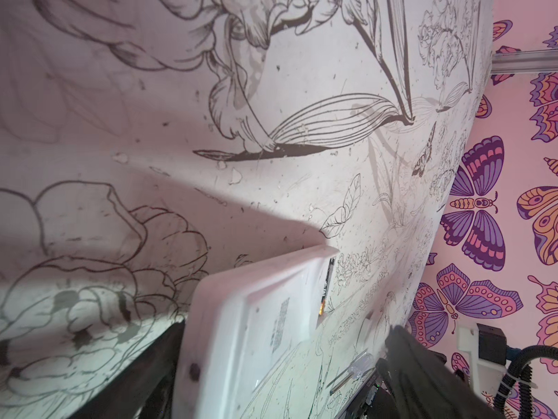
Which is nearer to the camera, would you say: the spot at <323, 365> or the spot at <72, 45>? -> The spot at <72, 45>.
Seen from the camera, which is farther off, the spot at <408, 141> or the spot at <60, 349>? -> The spot at <408, 141>.
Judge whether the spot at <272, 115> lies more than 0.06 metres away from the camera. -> Yes.
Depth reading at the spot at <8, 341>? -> 0.08 metres.
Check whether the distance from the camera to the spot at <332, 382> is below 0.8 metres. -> Yes.
